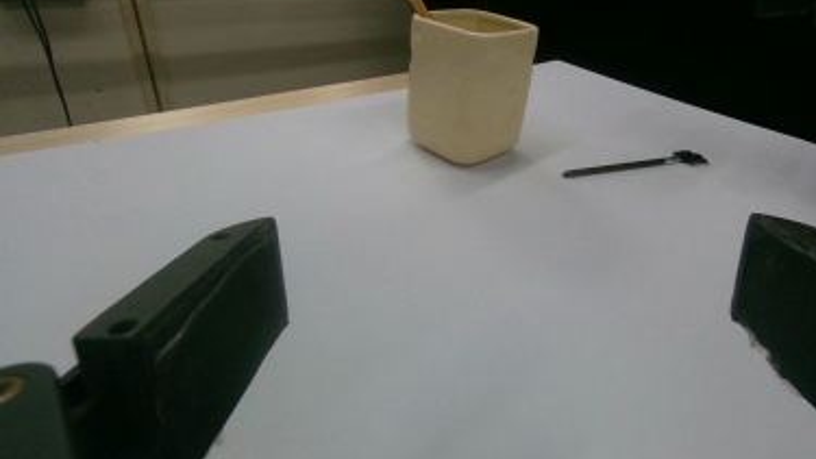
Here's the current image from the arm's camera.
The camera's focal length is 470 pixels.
Q: how far is it the cream square cup at (473,88) to the thin black brush at (636,166)
A: Approx. 0.177m.
Q: I'm wondering whether the cream square cup is less wide than 0.2m. (Y/N)
A: Y.
Q: Next: the thin black brush or the cream square cup, which is closer to the camera?
A: The cream square cup.
